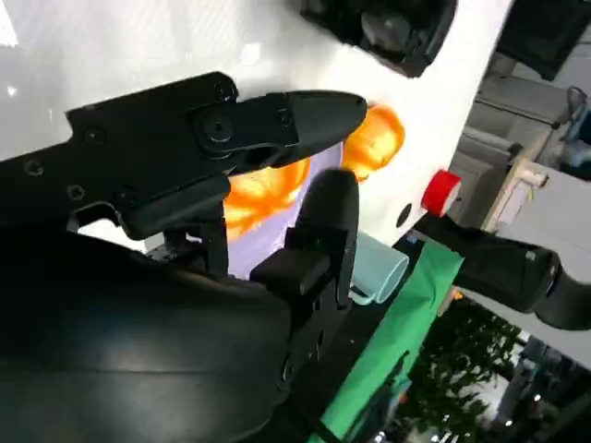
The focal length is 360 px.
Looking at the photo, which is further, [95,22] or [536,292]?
[536,292]

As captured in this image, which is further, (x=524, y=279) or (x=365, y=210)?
(x=524, y=279)

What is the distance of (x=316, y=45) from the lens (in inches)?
11.57

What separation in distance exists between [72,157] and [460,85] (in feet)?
2.230

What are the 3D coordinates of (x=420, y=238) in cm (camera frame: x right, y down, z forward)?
(41.6, 4.6, 120.9)

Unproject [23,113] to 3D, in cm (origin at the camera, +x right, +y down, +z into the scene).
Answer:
(-12.5, -5.2, 16.4)

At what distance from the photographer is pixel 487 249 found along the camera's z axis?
1419 mm

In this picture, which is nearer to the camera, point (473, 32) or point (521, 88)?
point (473, 32)

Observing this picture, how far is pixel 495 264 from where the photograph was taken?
1389mm

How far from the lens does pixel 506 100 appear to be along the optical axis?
224.3 centimetres

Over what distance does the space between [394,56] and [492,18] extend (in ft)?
1.663

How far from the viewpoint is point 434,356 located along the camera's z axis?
172.34 inches

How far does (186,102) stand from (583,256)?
7.804ft

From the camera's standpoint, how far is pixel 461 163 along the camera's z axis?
2021 mm

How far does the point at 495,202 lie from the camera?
6.029 feet

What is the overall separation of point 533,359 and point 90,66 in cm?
574.9

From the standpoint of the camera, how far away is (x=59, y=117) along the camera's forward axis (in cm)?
17.6
